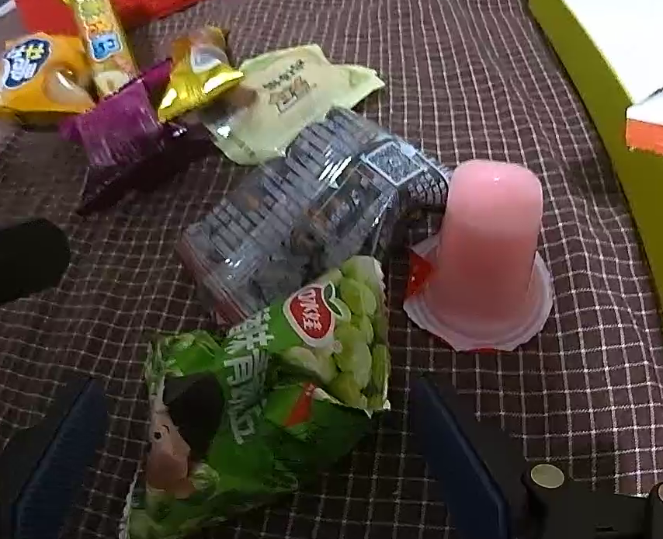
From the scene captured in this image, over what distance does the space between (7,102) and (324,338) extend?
0.707 feet

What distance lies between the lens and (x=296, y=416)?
9.8cm

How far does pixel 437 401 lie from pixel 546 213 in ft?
0.289

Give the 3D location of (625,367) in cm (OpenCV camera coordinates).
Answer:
(8.6, 2.9, 11.8)

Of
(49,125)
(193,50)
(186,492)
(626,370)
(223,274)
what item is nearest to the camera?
(186,492)

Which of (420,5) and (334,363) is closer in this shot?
(334,363)

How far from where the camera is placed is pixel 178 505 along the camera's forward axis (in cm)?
9.0

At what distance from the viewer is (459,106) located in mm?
194

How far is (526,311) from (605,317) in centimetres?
2.8

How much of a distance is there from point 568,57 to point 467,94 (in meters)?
0.057

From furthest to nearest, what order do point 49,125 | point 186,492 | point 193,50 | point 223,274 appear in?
1. point 49,125
2. point 193,50
3. point 223,274
4. point 186,492

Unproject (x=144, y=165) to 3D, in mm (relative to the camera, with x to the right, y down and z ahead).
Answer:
(-73, -41, 175)

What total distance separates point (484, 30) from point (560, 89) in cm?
6.5

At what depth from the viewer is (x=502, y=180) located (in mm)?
113

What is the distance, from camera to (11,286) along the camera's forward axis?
0.094 metres

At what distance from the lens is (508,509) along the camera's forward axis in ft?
0.226

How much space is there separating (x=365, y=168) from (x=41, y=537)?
0.408 feet

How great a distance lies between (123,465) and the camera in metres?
0.121

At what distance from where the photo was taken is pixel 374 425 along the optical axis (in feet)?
0.399

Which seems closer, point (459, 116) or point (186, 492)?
point (186, 492)

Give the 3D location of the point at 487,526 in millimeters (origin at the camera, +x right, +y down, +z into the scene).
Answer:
(29, 44, 71)

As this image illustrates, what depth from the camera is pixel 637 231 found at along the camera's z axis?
0.469 ft

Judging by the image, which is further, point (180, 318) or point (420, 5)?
point (420, 5)
